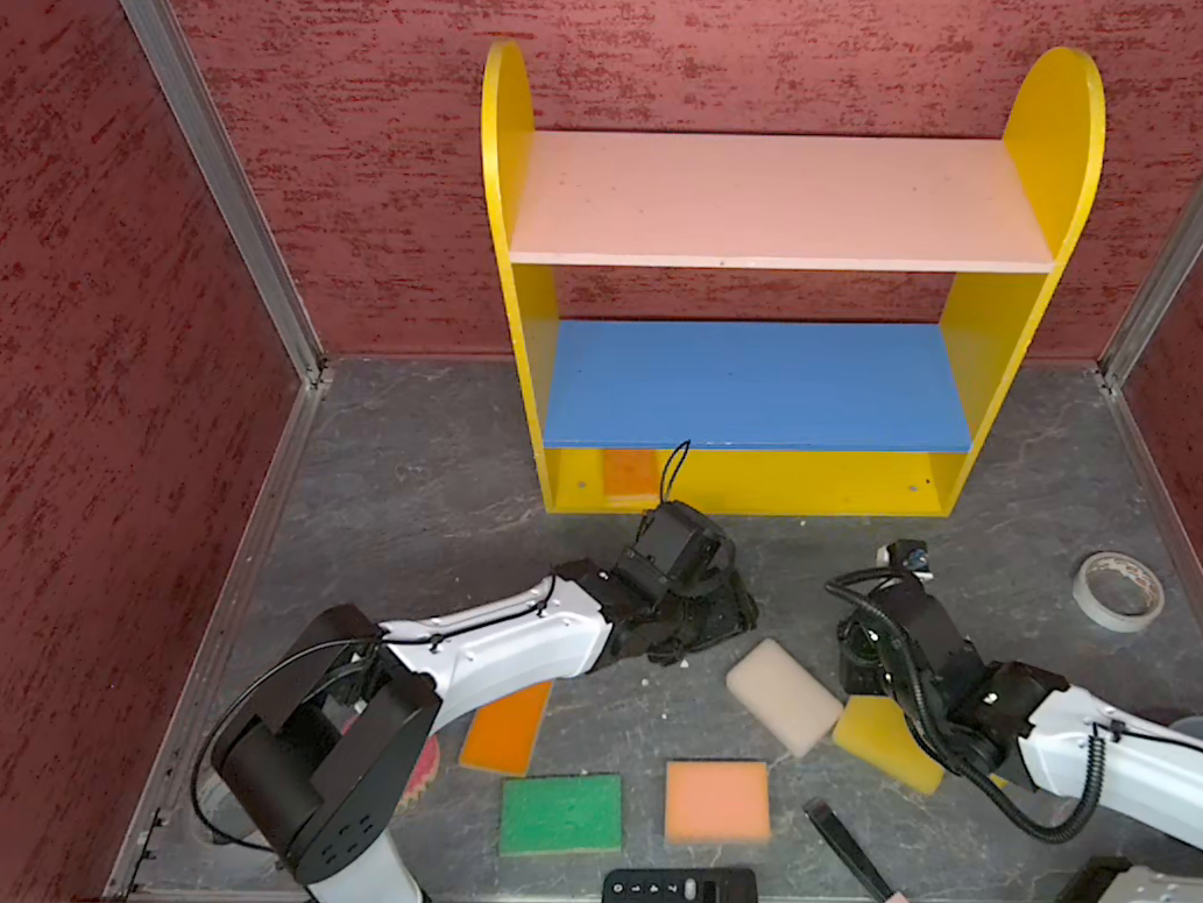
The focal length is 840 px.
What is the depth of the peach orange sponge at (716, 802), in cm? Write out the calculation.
Opposite edges: (662, 802), (771, 802)
Physical span: about 10.7 cm
Span in the image = 771 - 662 = 109 px
Distance from the camera = focal length * physical span / span in the image = 840 * 10.7 / 109 = 82.5 cm
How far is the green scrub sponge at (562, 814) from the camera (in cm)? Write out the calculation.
Opposite edges: (499, 814), (625, 814)
Physical span: about 12.3 cm
Span in the image = 625 - 499 = 126 px
Distance from the camera = focal length * physical span / span in the image = 840 * 12.3 / 126 = 82.0 cm
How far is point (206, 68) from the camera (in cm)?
93.8
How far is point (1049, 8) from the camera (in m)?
0.882
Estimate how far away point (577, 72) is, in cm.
92.9
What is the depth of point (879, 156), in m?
0.867
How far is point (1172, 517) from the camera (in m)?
1.139
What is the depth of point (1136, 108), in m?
0.971
